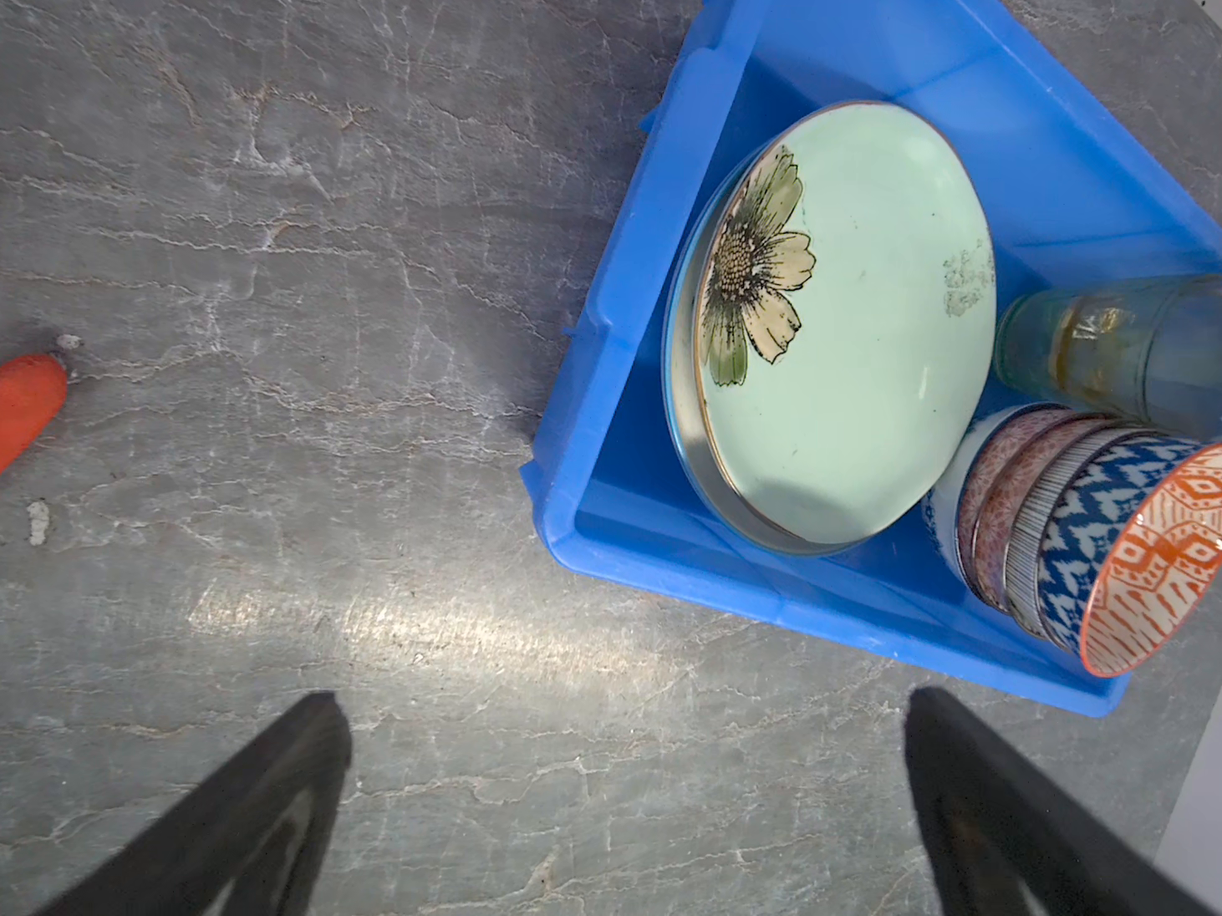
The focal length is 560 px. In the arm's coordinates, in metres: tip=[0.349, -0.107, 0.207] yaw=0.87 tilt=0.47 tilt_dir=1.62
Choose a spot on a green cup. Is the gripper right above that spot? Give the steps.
Green cup: at (1051, 348)
Going straight down, the gripper lands at: (466, 459)
Gap right in the picture ≈ 0.316 m
Gap up in the picture ≈ 0.047 m
Picture right, in the arm's axes = (cos(yaw), sin(yaw)) = (cos(0.87), sin(0.87)) = (0.645, 0.764)
Picture up, in the arm's axes = (-sin(yaw), cos(yaw)) = (-0.764, 0.645)
Move = gap right × picture right + gap up × picture up = 0.316 × (0.645, 0.764) + 0.047 × (-0.764, 0.645) = (0.168, 0.272) m
Target = tip + move = (0.349, -0.107) + (0.168, 0.272) = (0.517, 0.165) m
Distance to move = √(0.168² + 0.272²) = 0.320 m
Lined up (within 0.02 m)? 0.320 ≥ 0.02, so no
